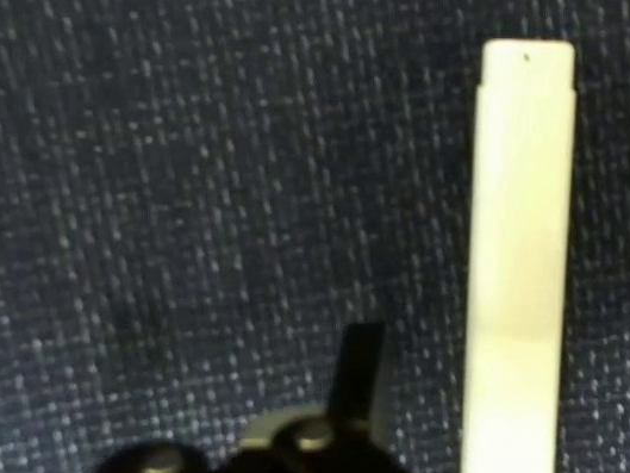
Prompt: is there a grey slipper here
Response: no

Prompt: Where along the depth axis is the marker, counting from the camera? Write "none" for anything that's not in the picture.
Response: roughly 0.147m

Prompt: The spot at [176, 5] is how far from the camera?
Response: roughly 0.151m

Prompt: how far is the spot at [501, 70] from the spot at [279, 394] in real life
Response: roughly 0.072m

